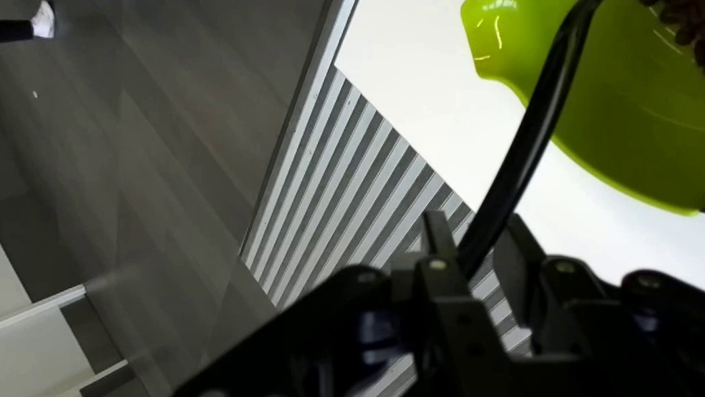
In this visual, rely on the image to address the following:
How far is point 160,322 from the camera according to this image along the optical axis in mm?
3558

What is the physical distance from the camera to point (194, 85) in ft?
6.928

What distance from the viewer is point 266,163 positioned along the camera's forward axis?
1924 mm

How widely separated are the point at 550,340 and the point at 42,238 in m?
5.587

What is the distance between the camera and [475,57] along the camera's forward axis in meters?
0.211

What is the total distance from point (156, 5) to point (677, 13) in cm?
222.6

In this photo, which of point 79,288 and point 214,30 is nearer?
point 214,30

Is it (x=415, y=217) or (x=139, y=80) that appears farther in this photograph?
(x=139, y=80)

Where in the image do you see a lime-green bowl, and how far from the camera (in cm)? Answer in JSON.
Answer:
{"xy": [654, 134], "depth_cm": 21.6}

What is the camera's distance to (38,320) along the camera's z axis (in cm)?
457.9

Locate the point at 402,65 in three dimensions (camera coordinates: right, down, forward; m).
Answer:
(0.036, -0.097, 0.359)

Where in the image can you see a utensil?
[535,128]

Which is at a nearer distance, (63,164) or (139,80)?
(139,80)

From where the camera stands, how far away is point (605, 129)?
0.217 m

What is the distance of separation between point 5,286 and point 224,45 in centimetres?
403.4

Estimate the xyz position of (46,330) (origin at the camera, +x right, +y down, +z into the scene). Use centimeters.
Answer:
(-267.7, 116.2, 455.5)

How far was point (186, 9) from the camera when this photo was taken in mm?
1947

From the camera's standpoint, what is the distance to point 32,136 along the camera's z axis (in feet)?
13.699

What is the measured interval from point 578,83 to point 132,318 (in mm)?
4371
